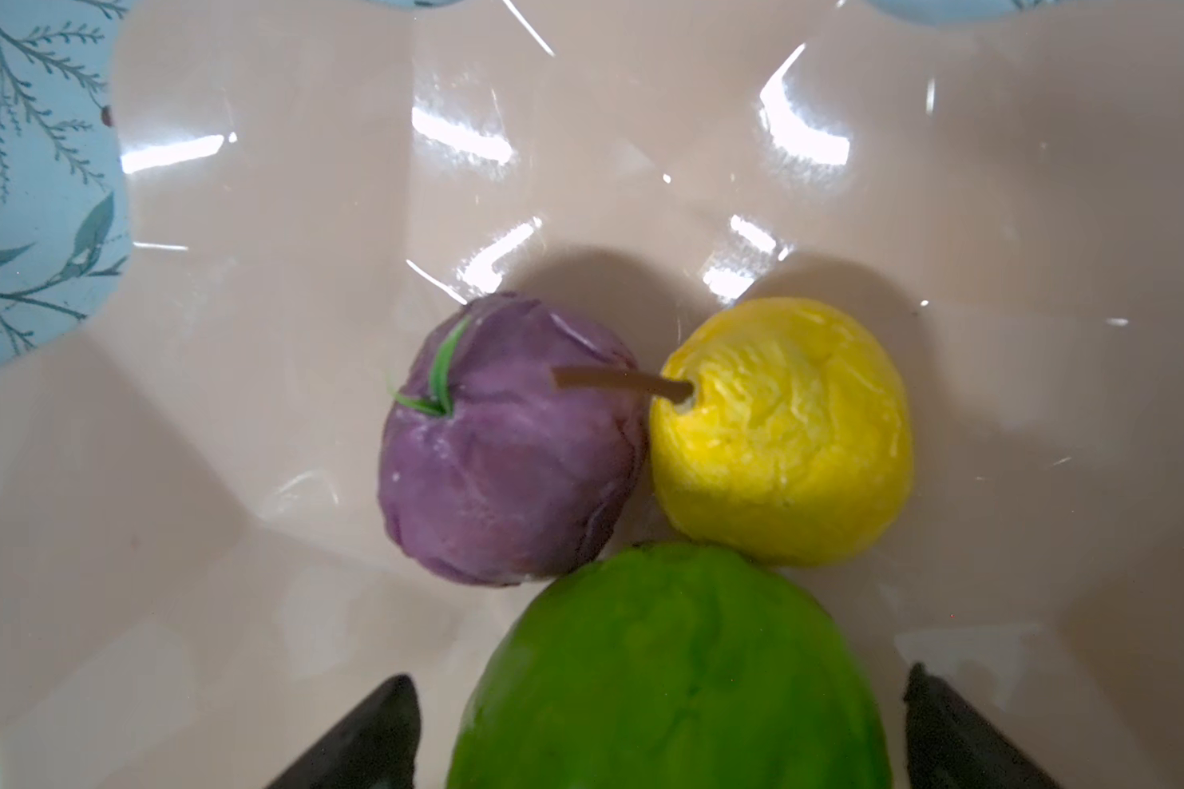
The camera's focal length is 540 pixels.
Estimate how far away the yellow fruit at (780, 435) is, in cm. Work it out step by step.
Real size ≈ 4.6 cm
Edge pixels: (652, 482), (904, 391)
Size in pixels = sqrt((904 - 652)^2 + (482 - 391)^2) = 268 px
Distance = focal length * real size / size in pixels = 540 * 4.6 / 268 = 9.3 cm
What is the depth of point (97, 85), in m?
0.179
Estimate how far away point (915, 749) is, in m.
0.091
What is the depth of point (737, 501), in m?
0.091
